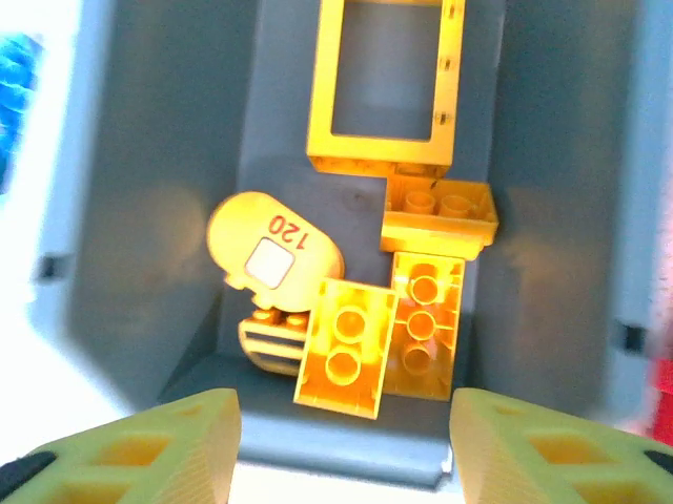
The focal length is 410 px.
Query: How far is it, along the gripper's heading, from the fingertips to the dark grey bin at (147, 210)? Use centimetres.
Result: 5.9
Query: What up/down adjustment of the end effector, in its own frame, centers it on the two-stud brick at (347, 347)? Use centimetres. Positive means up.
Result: -2.8
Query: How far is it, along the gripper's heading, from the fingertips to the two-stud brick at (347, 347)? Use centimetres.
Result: 5.7
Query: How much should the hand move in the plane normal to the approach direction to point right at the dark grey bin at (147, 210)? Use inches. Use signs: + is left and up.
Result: [+2.5, +1.0]
